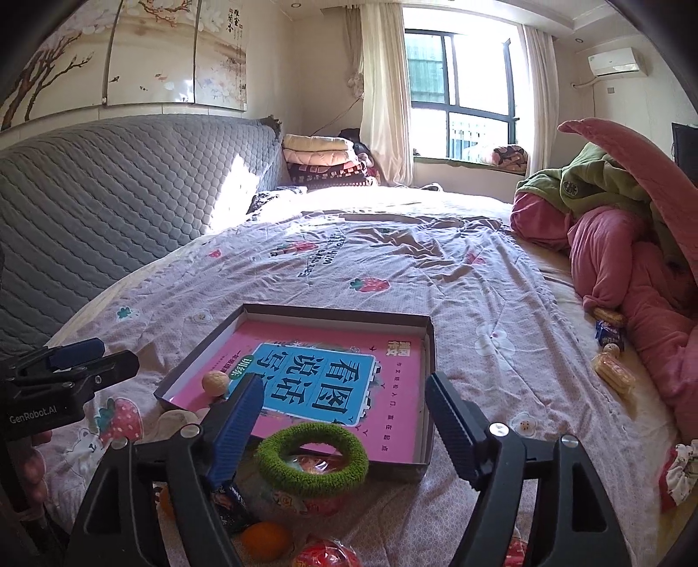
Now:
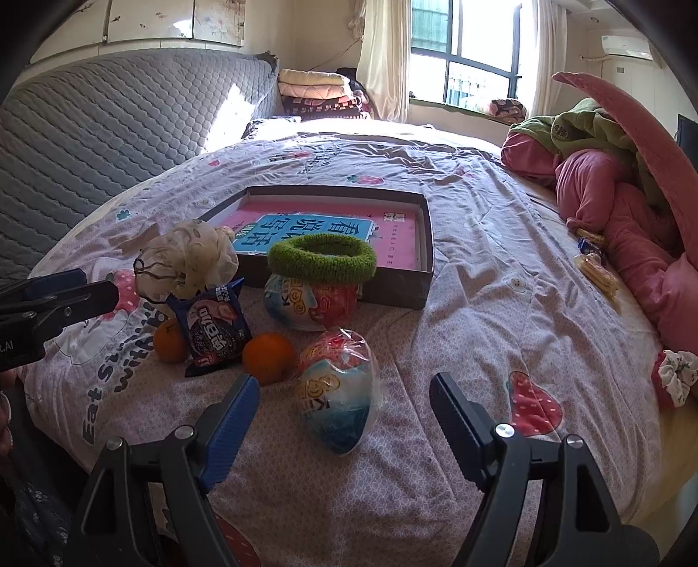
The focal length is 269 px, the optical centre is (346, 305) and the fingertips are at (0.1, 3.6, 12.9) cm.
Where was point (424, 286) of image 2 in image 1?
[420, 473]
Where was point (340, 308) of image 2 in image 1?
[330, 509]
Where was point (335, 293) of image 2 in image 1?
[324, 500]
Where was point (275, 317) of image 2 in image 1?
[270, 504]
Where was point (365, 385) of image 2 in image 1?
out of view
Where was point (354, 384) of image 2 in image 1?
out of view
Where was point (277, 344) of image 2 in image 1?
[272, 536]
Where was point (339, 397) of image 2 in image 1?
out of view
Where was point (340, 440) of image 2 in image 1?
out of view
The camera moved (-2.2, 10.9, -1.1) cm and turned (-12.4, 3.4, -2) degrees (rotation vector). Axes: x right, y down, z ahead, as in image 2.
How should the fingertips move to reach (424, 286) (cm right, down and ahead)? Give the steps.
Same point in image 1: (420, 473)
Lens distortion: too large to triangulate
Depth by eye ≈ 21.7 cm
Right of the camera ≈ 6.5 cm
Down from the camera ≈ -1.6 cm
From the fingertips = (right, down, depth) - fingertips = (6.5, -1.6, 21.7) - (0.1, 3.6, 12.9) = (6.4, -5.2, 8.8) cm
Would the fingertips close on that exact spot? no
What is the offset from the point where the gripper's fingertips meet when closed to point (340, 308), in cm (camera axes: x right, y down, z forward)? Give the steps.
Same point in image 1: (330, 509)
Lens distortion: too large to triangulate
Depth by eye ≈ 19.2 cm
Right of the camera = (x - centre x) × depth / focal length = (340 - 346) × 19.2 / 269 = -0.4 cm
Down from the camera = (y - centre y) × depth / focal length = (308 - 305) × 19.2 / 269 = 0.2 cm
From the fingertips = (right, down, depth) - fingertips = (-0.4, 0.2, 19.2) - (0.1, 3.6, 12.9) = (-0.5, -3.4, 6.3) cm
Would the fingertips close on that exact spot? no
